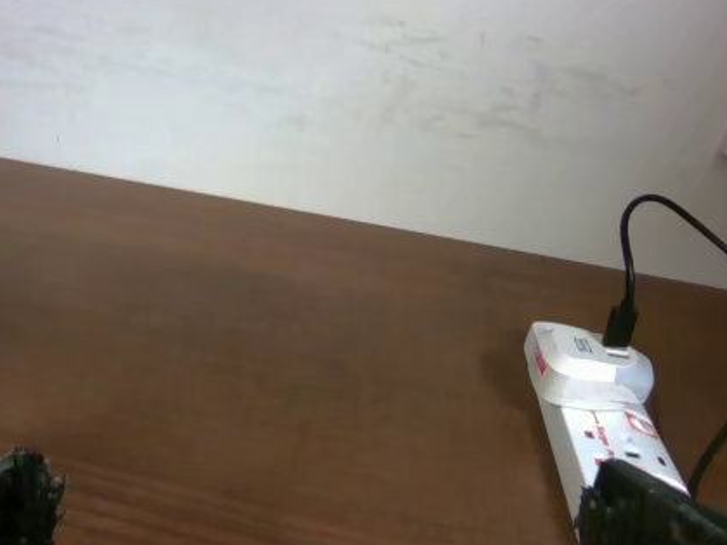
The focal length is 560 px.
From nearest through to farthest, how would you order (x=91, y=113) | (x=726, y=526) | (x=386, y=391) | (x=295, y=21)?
(x=726, y=526), (x=386, y=391), (x=295, y=21), (x=91, y=113)

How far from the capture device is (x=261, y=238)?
55.2 centimetres

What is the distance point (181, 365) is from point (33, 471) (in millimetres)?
290

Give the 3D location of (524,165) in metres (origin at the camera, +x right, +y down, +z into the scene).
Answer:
(0.170, -0.113, 0.609)

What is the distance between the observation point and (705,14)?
21.54 inches

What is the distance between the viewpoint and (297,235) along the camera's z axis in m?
0.575

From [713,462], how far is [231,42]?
21.21 inches

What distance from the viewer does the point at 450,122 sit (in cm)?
58.9

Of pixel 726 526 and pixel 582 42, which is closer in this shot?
pixel 726 526

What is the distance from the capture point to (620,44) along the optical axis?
0.557 m

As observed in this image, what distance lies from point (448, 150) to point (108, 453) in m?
0.445

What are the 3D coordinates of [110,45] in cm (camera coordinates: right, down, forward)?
(-26.1, -23.3, 56.0)

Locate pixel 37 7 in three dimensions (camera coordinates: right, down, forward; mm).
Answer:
(-330, -268, 545)

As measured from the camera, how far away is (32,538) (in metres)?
0.085

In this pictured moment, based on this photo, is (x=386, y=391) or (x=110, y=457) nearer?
(x=110, y=457)

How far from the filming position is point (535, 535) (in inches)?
11.86

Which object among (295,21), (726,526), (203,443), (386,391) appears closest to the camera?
(726,526)

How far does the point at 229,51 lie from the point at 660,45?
41.9cm

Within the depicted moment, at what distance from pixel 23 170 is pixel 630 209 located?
1.952ft

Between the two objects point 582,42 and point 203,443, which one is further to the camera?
point 582,42

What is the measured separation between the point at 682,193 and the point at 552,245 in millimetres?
141

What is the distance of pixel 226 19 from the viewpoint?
0.548 meters

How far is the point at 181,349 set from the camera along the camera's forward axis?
38.0 centimetres
